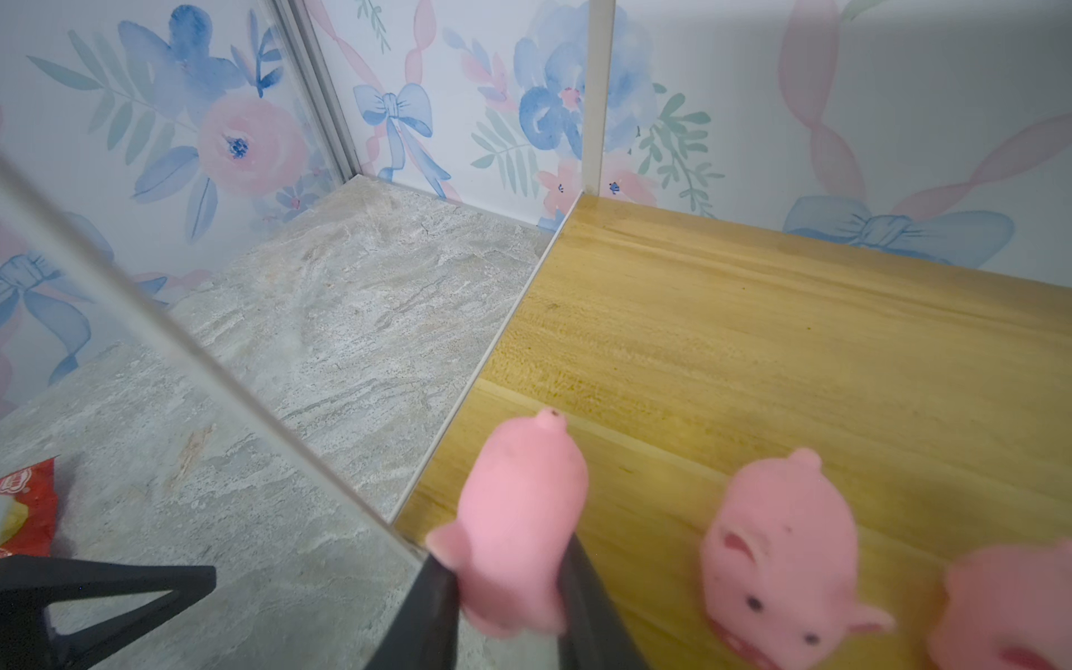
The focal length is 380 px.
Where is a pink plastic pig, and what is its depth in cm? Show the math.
Pixel: (779, 550)
Edge pixels: (704, 594), (856, 535)
Apparent span = √((856 − 704)² + (594 − 535)²) = 163 px
True span ≈ 3.8 cm
Depth = focal length × true span / apparent span = 380 × 3.8 / 163 = 8.9 cm
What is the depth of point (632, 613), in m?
0.103
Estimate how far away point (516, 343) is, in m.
0.163
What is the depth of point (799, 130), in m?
0.314
